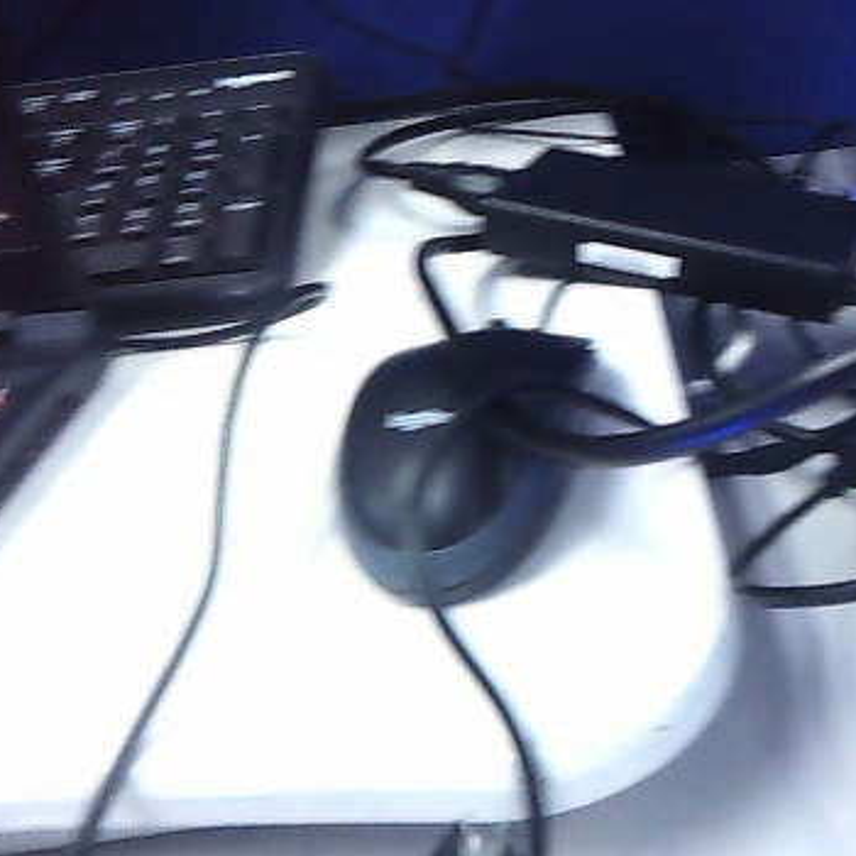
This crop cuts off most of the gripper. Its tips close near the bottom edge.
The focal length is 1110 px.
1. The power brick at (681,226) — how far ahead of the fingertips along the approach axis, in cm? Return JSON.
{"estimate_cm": 29.0}
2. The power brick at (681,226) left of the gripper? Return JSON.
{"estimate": false}
